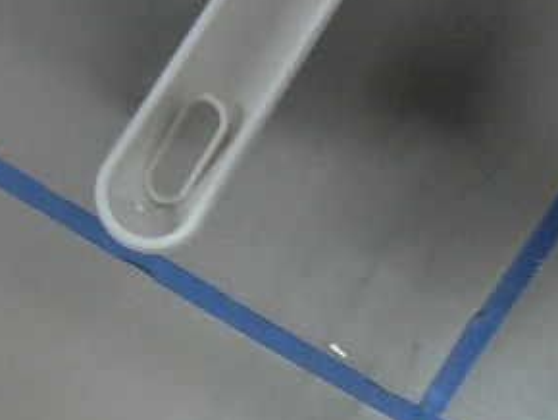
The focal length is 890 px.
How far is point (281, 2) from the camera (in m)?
0.314
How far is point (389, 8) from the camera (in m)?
0.313
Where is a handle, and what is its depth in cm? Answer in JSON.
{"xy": [233, 64], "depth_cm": 31.9}
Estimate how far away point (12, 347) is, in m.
0.340
